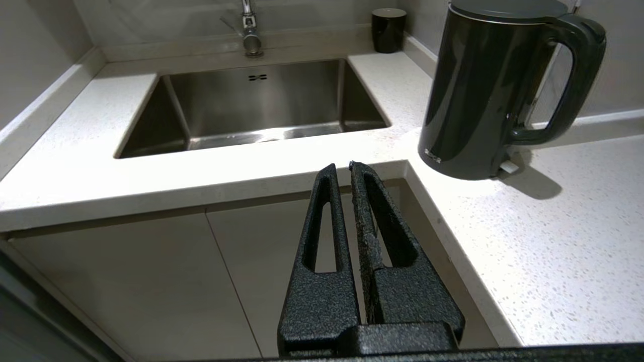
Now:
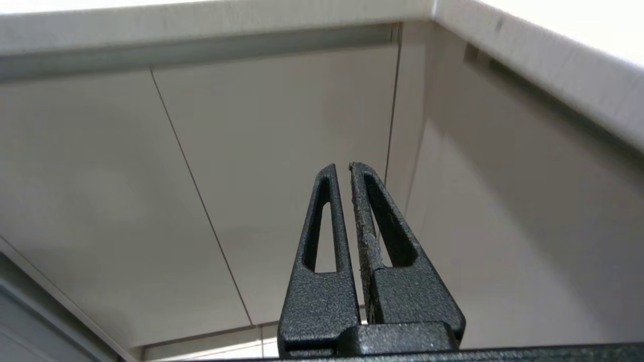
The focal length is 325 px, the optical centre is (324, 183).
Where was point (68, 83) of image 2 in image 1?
[149, 224]
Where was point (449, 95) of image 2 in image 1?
[416, 227]
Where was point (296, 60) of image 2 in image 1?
[307, 203]
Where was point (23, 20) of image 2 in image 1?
[130, 199]
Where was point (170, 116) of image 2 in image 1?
[216, 237]
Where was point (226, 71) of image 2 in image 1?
[258, 211]
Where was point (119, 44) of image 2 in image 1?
[188, 206]
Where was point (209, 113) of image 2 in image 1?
[243, 234]
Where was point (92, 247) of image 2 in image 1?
[147, 315]
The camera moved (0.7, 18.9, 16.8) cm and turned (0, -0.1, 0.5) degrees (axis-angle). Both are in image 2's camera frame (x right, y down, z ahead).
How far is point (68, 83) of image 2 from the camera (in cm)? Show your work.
Match in image 1: (149, 224)
Lens distortion: small
Corrected for the turn = (149, 224) rotated by (0, 0.1, -0.5) degrees = (150, 225)
Disparity in y = 225 - 83 = 142 px
Pixels from centre = 225 - 183 = 42 px
Depth = (focal length * move down - pixels from centre * move ahead) / disparity = (325 * 18.9 - 42 * 16.8) / 142 = (6142.5 - 705.6) / 142 = 5436.9 / 142 = 38.3 cm
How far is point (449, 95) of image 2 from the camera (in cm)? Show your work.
Match in image 1: (416, 227)
Lens distortion: small
Corrected for the turn = (416, 227) rotated by (0, 0.1, -0.5) degrees = (417, 226)
Disparity in y = 226 - 95 = 131 px
Pixels from centre = 226 - 183 = 43 px
Depth = (focal length * move down - pixels from centre * move ahead) / disparity = (325 * 18.9 - 43 * 16.8) / 131 = (6142.5 - 722.4) / 131 = 5420.1 / 131 = 41.4 cm
